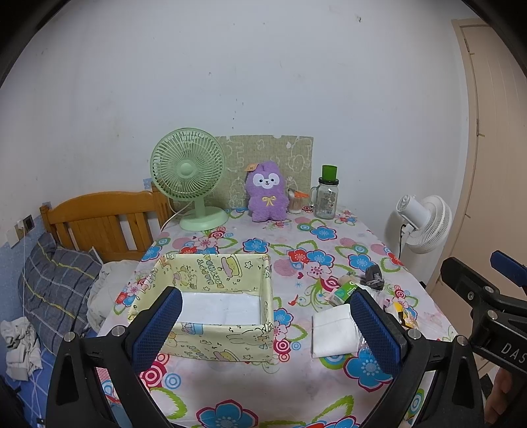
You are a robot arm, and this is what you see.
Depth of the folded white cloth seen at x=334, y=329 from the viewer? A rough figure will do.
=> Approx. 28 cm.
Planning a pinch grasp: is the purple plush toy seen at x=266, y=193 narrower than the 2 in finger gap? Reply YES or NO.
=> NO.
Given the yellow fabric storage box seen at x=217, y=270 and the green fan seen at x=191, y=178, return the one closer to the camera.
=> The yellow fabric storage box.
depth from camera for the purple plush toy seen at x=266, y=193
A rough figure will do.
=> Approx. 67 cm.
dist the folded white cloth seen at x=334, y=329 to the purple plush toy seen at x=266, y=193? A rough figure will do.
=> Approx. 50 cm.
